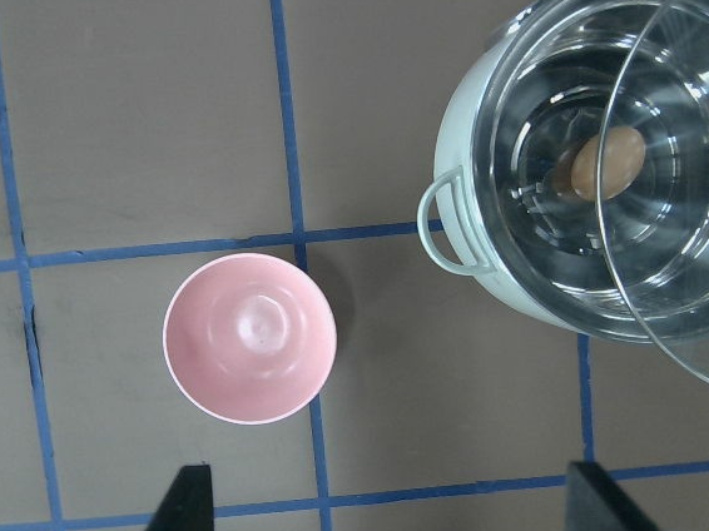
Q1. What is the distance between the camera and the surface at (375, 263)?
A1. I'd estimate 49.9 centimetres.

Q2. I'm wondering how far the surface at (469, 252) is from the surface at (375, 263).
A2. Roughly 10.4 centimetres.

Q3. Tell me the distance from the camera to the surface at (702, 102).
A3. Depth: 43.7 centimetres.

Q4. Say the depth of the surface at (208, 490).
A4. It's 14.1 centimetres away.

